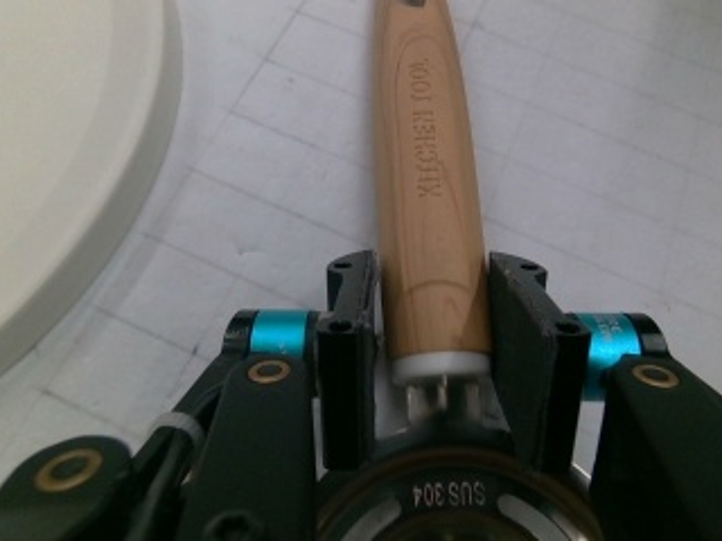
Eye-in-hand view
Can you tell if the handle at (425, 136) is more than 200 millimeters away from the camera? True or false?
False
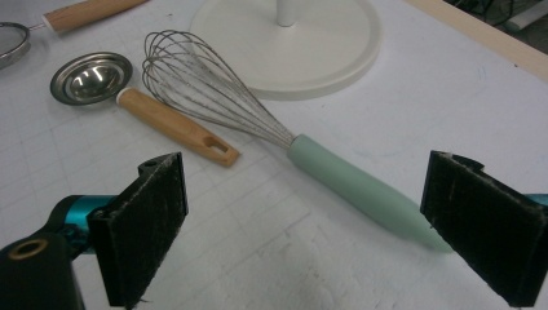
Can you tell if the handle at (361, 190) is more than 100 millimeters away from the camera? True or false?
True
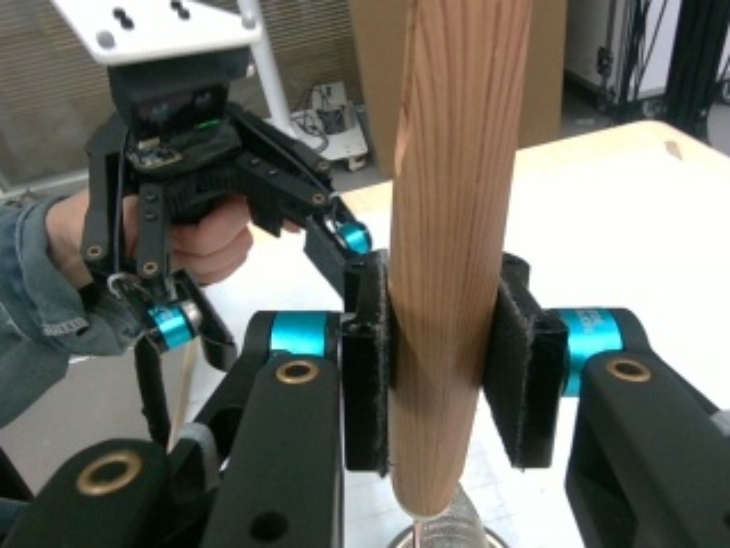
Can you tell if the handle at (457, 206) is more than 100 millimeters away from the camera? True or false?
False
